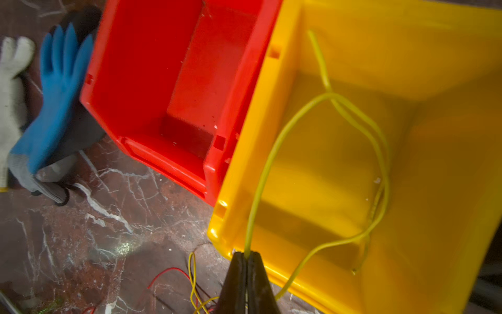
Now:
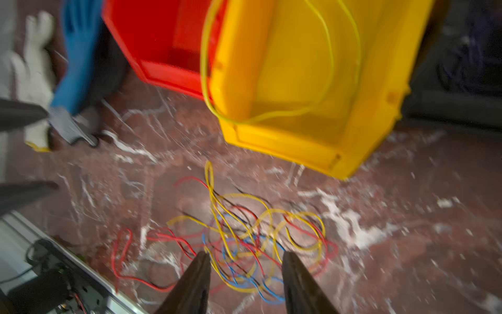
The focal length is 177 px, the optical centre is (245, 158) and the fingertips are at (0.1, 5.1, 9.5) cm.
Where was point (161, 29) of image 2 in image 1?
[155, 99]
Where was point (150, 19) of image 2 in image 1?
[141, 92]
